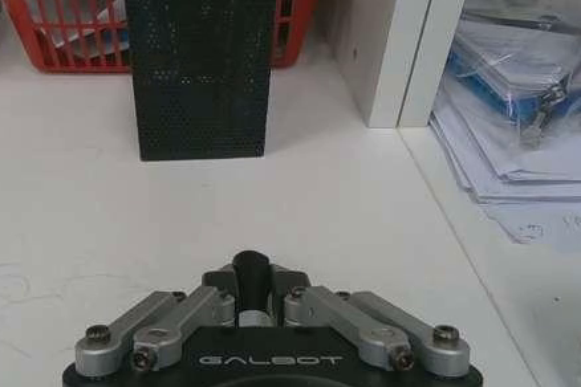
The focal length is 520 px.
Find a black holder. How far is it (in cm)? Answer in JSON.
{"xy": [199, 16], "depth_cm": 24.8}
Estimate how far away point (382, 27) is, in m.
0.298
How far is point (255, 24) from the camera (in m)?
0.253
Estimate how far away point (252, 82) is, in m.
0.273
